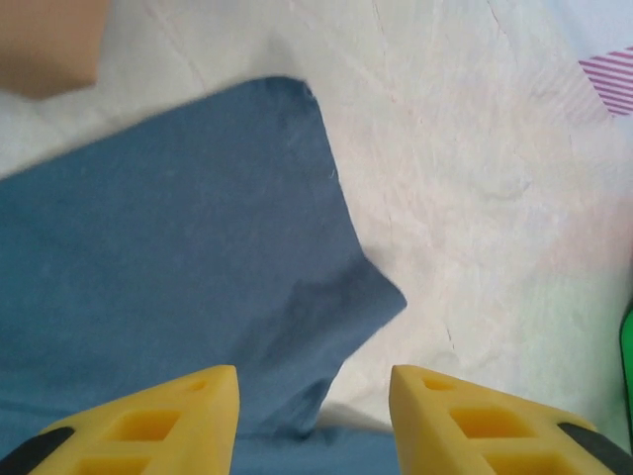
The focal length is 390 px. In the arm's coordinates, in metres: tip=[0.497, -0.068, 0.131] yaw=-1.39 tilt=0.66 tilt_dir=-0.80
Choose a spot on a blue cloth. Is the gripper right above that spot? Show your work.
Blue cloth: at (183, 244)
Going straight down, the gripper lands at: (189, 294)
Error right in the picture ≈ -0.003 m
Error up in the picture ≈ 0.024 m
Picture right, in the arm's axes = (cos(yaw), sin(yaw)) = (cos(-1.39), sin(-1.39)) = (0.180, -0.984)
Picture up, in the arm's axes = (-sin(yaw), cos(yaw)) = (0.984, 0.180)
Move = error right · picture right + error up · picture up = -0.003 · (0.180, -0.984) + 0.024 · (0.984, 0.180) = (0.023, 0.007) m
Target = tip + move = (0.497, -0.068) + (0.023, 0.007) = (0.520, -0.061) m
Distance to move = √(0.023² + 0.007²) = 0.024 m
Lined up (within 0.02 m)? 0.024 ≥ 0.02, so no
